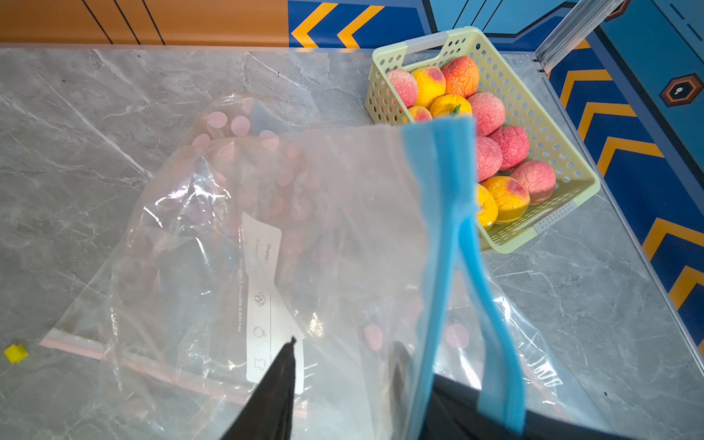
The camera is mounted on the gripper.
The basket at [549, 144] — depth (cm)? 36.6 centimetres.
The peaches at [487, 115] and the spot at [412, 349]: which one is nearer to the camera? The spot at [412, 349].
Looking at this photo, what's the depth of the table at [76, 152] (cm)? 30.4 centimetres.
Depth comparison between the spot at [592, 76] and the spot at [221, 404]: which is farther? The spot at [592, 76].
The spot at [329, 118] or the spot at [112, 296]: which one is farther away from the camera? The spot at [329, 118].
